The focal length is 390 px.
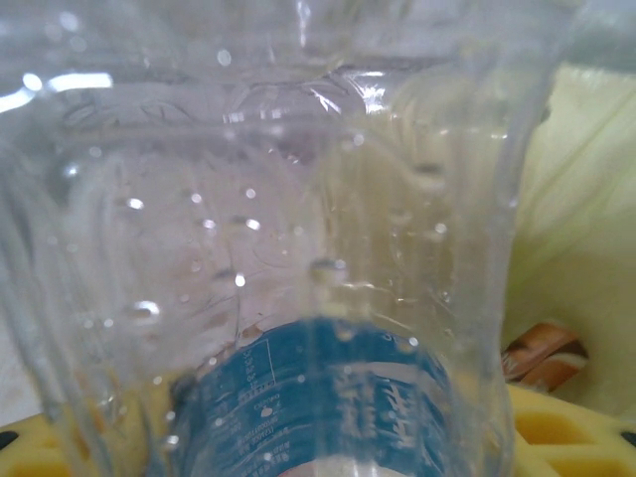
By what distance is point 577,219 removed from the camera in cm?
35.1

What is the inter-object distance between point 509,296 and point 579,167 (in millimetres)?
180

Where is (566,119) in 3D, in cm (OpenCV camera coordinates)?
(20.0, -9.9, 31.1)

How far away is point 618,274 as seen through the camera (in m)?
0.333

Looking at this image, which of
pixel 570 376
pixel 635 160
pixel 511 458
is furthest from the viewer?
pixel 570 376

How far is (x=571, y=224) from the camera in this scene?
358 mm

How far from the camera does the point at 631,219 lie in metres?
0.304

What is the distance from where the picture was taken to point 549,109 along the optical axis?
31.7 centimetres

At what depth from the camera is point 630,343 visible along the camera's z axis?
345 mm

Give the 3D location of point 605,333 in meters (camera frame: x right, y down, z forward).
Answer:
(0.272, 0.086, 0.366)

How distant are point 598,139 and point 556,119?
3.5 cm

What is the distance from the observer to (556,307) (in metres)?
0.416

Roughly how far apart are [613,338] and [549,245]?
10.0 centimetres

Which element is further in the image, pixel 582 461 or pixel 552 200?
pixel 552 200

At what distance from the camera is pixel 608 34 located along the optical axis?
274mm

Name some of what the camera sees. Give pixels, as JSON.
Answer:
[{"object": "clear bottle", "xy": [298, 298]}]

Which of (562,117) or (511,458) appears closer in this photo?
(511,458)

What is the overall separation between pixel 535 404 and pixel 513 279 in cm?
41.4
